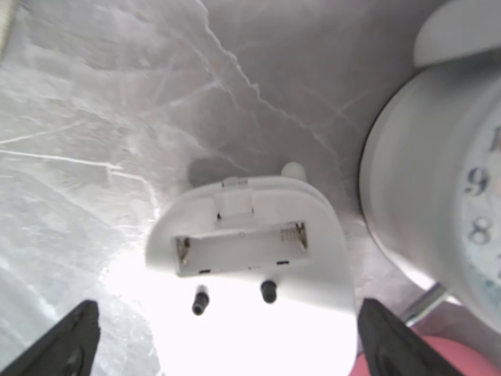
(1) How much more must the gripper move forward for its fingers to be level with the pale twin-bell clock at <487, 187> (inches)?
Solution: It's 0.7 in.
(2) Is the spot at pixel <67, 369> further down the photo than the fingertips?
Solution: Yes.
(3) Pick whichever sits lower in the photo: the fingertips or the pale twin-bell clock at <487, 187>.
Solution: In the photo, the fingertips appear lower than the pale twin-bell clock at <487, 187>.
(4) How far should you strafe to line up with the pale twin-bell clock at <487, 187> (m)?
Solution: Something like 0.092 m to the right.
